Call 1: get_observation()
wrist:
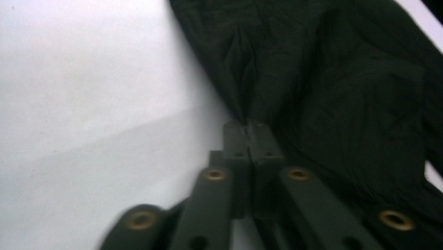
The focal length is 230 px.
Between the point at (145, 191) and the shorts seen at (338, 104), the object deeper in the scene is the shorts seen at (338, 104).
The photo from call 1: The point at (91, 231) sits 9.5 centimeters from the camera.
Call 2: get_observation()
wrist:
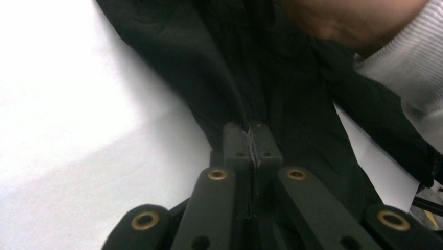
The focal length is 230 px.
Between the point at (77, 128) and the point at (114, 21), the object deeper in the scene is the point at (114, 21).
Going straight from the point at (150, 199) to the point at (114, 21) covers 12.3 centimeters.
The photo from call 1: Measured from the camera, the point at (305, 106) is 16.7 centimeters away.
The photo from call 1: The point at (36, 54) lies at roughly 11.5 centimeters from the camera.
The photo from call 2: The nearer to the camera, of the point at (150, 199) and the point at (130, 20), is the point at (150, 199).
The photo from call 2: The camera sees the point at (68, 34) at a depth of 14.8 centimeters.
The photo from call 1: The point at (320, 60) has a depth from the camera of 19.2 centimeters.
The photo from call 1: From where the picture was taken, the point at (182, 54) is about 15.1 centimeters away.
